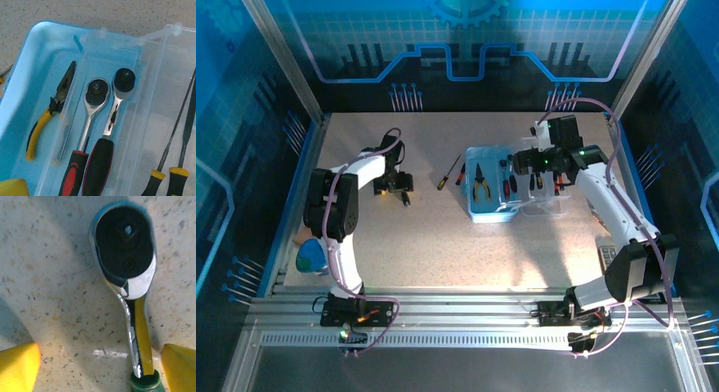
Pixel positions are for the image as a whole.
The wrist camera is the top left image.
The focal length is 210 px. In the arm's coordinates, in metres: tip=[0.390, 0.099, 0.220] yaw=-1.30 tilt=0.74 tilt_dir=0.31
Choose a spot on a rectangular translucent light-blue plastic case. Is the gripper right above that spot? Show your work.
Rectangular translucent light-blue plastic case: pixel (37, 50)
Going straight down, the gripper lands at: (138, 177)
Offset right in the image ≈ -0.138 m
Offset up in the image ≈ 0.175 m
Image right, in the arm's axes = (cos(yaw), sin(yaw)) = (cos(-1.30), sin(-1.30)) = (0.267, -0.964)
Image up, in the arm's axes = (-sin(yaw), cos(yaw)) = (0.964, 0.267)
Move = offset right * image right + offset up * image up = -0.138 * (0.267, -0.964) + 0.175 * (0.964, 0.267) = (0.132, 0.180) m
Goal = tip + move = (0.390, 0.099) + (0.132, 0.180) = (0.522, 0.279) m
Length of the move = sqrt(0.132^2 + 0.180^2) = 0.223 m
Lined up (within 0.02 m)? 0.223 >= 0.02, so no
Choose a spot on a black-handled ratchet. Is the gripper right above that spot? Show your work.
Black-handled ratchet: pixel (99, 171)
Going straight down, the gripper lands at: (138, 177)
Offset right in the image ≈ -0.037 m
Offset up in the image ≈ 0.009 m
Image right, in the arm's axes = (cos(yaw), sin(yaw)) = (cos(-1.30), sin(-1.30)) = (0.267, -0.964)
Image up, in the arm's axes = (-sin(yaw), cos(yaw)) = (0.964, 0.267)
Move = offset right * image right + offset up * image up = -0.037 * (0.267, -0.964) + 0.009 * (0.964, 0.267) = (-0.001, 0.038) m
Goal = tip + move = (0.390, 0.099) + (-0.001, 0.038) = (0.389, 0.137) m
Length of the move = sqrt((-0.001)^2 + 0.038^2) = 0.038 m
Lined up (within 0.02 m)? 0.038 >= 0.02, so no
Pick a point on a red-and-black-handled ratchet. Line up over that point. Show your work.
Red-and-black-handled ratchet: pixel (72, 179)
Going straight down, the gripper lands at: (138, 177)
Offset right in the image ≈ -0.065 m
Offset up in the image ≈ 0.001 m
Image right, in the arm's axes = (cos(yaw), sin(yaw)) = (cos(-1.30), sin(-1.30)) = (0.267, -0.964)
Image up, in the arm's axes = (-sin(yaw), cos(yaw)) = (0.964, 0.267)
Move = offset right * image right + offset up * image up = -0.065 * (0.267, -0.964) + 0.001 * (0.964, 0.267) = (-0.016, 0.063) m
Goal = tip + move = (0.390, 0.099) + (-0.016, 0.063) = (0.374, 0.162) m
Length of the move = sqrt((-0.016)^2 + 0.063^2) = 0.065 m
Lined up already (within 0.02 m)? 0.065 >= 0.02, so no
